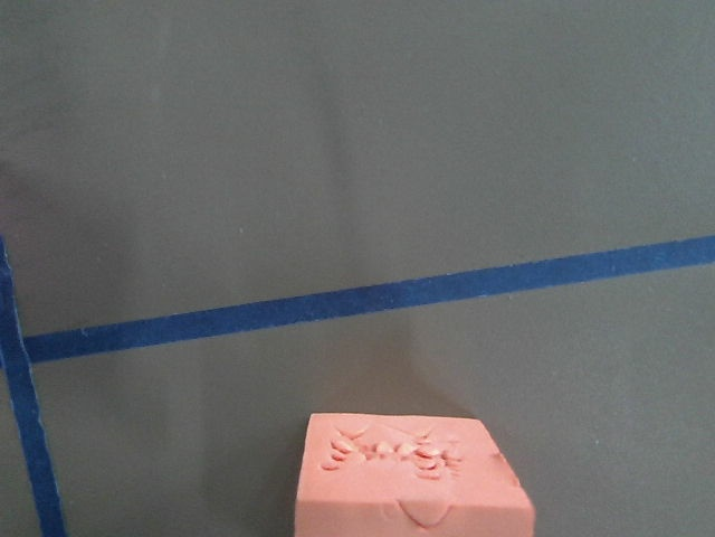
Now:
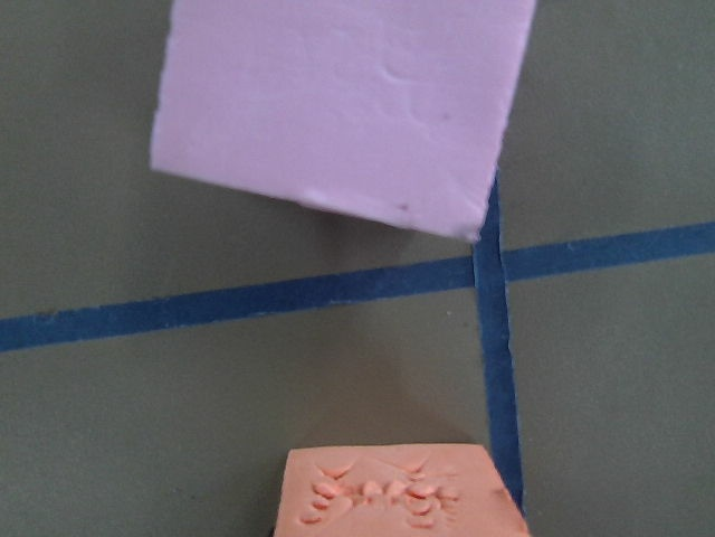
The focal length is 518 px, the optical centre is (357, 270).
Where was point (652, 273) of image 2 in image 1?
[164, 355]
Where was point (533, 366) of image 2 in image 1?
[65, 437]
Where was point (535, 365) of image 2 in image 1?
[67, 436]
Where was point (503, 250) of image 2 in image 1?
[25, 336]
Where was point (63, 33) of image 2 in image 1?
out of view
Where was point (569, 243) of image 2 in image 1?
[83, 330]
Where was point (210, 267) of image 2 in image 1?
out of view
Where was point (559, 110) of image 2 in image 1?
[59, 216]
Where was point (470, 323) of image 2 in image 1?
[4, 400]
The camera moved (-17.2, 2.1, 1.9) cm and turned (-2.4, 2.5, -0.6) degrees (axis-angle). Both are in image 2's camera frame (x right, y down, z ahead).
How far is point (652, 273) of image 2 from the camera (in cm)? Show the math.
In image 1: (164, 355)
Lens distortion: small
Without the rotation = (164, 355) rotated by (2.4, -2.5, 0.6) degrees = (138, 332)
Shift in x = 138 − 652 = -514 px
Pixels from centre = 138 − 357 = -219 px
Depth = (focal length × move right − pixels from centre × move ahead) / shift = (518 × (-17.2) − (-219) × 1.9) / (-514) = (-8909.6 − (-416.1)) / (-514) = -8493.5 / (-514) = 16.5 cm
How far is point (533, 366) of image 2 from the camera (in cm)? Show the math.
In image 1: (65, 437)
Lens distortion: small
Without the rotation = (65, 437) rotated by (2.4, -2.5, 0.6) degrees = (37, 414)
Shift in x = 37 − 533 = -496 px
Pixels from centre = 37 − 357 = -320 px
Depth = (focal length × move right − pixels from centre × move ahead) / shift = (518 × (-17.2) − (-320) × 1.9) / (-496) = (-8909.6 − (-608)) / (-496) = -8301.6 / (-496) = 16.7 cm
